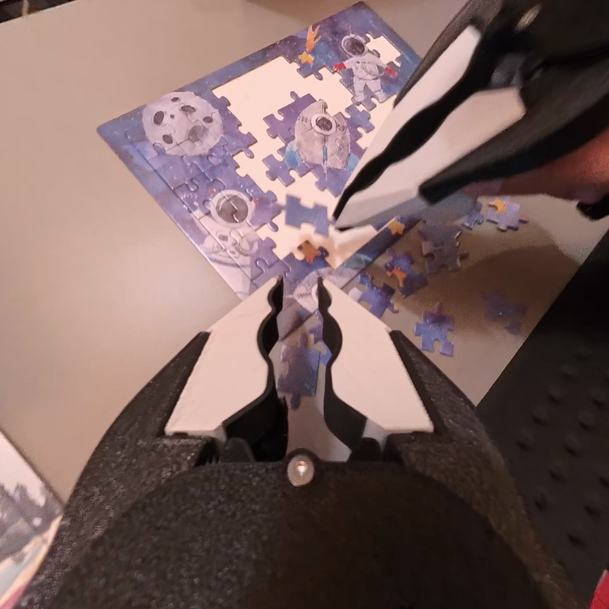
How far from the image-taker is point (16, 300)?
0.16m

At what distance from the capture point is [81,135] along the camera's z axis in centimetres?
19.3

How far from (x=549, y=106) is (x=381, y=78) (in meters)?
0.23

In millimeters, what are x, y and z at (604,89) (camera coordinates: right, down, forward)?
(86, -62, 73)

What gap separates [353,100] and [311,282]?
18.6 cm

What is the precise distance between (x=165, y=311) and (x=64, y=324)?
6.0cm

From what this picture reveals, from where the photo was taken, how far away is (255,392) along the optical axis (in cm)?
7.2

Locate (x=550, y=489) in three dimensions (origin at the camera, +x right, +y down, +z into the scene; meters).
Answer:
(0.155, 0.117, 0.161)

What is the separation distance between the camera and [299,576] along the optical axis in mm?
39

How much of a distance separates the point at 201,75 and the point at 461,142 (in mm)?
235

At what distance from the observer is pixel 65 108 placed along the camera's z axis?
196 mm

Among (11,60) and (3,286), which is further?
(11,60)

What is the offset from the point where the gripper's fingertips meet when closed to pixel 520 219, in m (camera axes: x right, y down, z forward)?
(0.200, -0.065, 0.085)

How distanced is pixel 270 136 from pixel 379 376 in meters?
0.22

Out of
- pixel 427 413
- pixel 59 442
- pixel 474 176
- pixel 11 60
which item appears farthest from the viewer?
pixel 11 60

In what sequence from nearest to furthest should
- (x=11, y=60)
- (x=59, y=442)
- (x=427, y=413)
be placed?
(x=427, y=413) → (x=59, y=442) → (x=11, y=60)

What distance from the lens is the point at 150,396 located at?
0.07 metres

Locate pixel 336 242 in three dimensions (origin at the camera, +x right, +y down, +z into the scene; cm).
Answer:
(2.6, -5.0, 20.5)

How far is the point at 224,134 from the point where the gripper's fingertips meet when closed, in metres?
0.15

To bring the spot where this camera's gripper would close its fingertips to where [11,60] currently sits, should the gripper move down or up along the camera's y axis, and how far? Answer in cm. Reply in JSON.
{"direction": "up", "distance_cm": 17.5}

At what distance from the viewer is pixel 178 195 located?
194 millimetres

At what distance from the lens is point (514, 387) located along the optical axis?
0.18 m

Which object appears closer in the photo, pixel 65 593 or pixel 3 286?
pixel 65 593

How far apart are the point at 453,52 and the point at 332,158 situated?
0.12 metres

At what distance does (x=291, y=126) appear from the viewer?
8.80 inches

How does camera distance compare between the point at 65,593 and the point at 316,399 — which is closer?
the point at 65,593

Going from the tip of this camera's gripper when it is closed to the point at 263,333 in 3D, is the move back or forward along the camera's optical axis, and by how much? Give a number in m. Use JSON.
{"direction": "back", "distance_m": 0.058}
